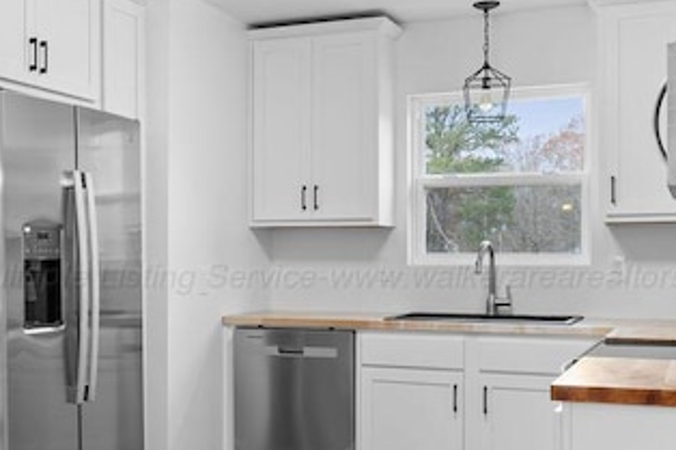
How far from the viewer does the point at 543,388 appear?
4.55 m

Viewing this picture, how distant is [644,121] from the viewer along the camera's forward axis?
15.8 ft

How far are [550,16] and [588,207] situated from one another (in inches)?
38.4

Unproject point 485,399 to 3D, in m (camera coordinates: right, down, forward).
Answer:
(0.65, 0.78, 4.64)

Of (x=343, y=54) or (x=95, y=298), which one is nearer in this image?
(x=95, y=298)

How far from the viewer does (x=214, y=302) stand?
497 cm

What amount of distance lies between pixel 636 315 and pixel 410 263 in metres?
1.14

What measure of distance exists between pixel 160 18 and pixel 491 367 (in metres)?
2.15

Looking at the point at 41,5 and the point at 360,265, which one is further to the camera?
the point at 360,265

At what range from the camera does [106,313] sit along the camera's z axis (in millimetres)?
3731

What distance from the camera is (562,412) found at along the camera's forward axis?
237 centimetres

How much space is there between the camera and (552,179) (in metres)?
5.38

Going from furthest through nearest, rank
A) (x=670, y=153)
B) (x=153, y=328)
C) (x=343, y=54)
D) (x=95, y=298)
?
(x=343, y=54) > (x=153, y=328) > (x=95, y=298) > (x=670, y=153)

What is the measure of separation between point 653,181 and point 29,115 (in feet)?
9.38

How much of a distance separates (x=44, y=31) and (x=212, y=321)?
1.71m

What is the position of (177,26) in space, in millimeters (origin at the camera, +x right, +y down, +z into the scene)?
(-732, -902, 4644)

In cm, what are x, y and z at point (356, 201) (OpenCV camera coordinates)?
(9, -12, 527)

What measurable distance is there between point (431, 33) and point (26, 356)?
306cm

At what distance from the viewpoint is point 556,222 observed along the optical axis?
5.36m

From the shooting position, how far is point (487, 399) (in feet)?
15.2

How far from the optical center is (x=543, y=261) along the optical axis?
17.5ft

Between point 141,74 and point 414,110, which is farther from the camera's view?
point 414,110

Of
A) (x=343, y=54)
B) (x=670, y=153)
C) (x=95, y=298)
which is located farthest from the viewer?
(x=343, y=54)
